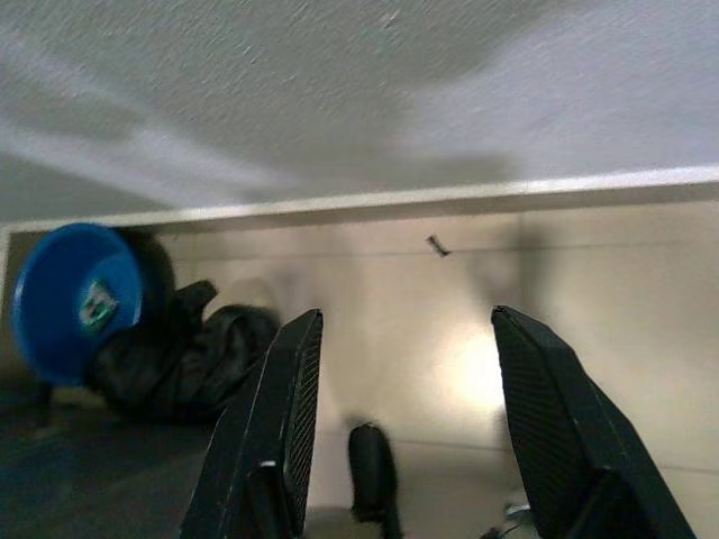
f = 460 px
Let me know the depth of the spot at pixel <594, 67>. Round it.
I'd say 31cm.

am i right that the black garment at <181, 359> is further from camera than the blue basin at <73, 297>
(yes/no)
No.

Can you tell me which is farther away, the spot at pixel <234, 146> or the spot at pixel <279, 35>?
The farther one is the spot at pixel <234, 146>.

what depth is the spot at pixel <367, 164> at
Round it.
It's 51cm away.

Of the spot at pixel <32, 90> and the spot at pixel <380, 257>, which has the smaller depth?
Going with the spot at pixel <32, 90>.

